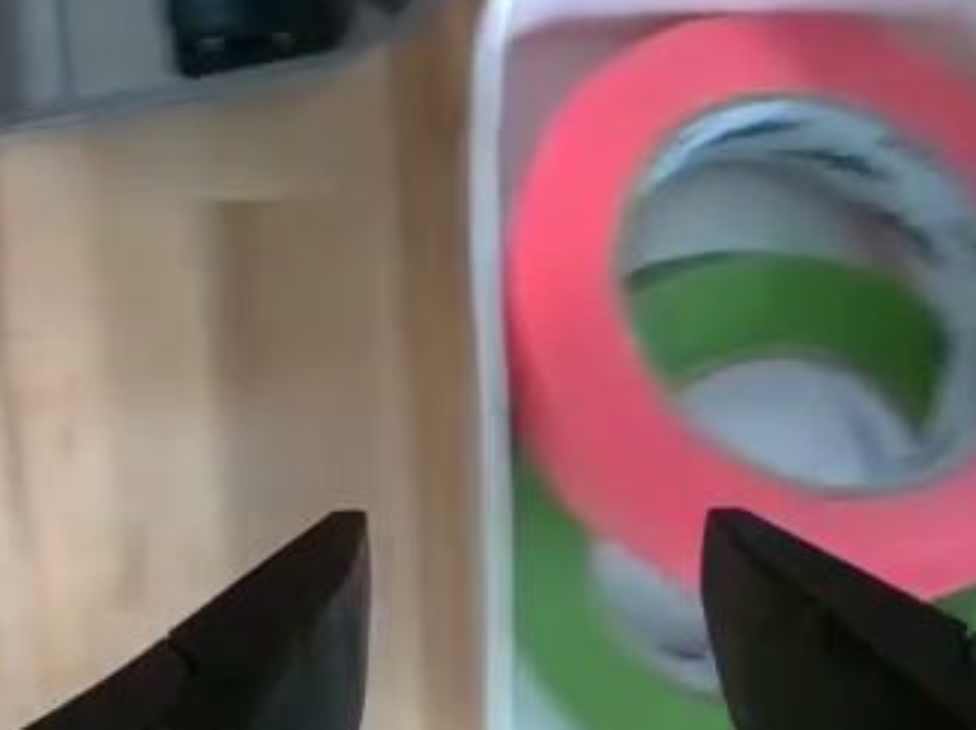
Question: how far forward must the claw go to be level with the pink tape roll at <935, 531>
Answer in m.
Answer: About 0.071 metres

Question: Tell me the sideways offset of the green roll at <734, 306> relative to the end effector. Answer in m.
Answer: Right by 0.047 metres

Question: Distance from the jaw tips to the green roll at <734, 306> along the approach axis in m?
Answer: About 0.102 metres

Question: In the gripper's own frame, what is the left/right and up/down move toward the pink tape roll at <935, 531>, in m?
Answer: Right by 0.082 metres, down by 0.038 metres

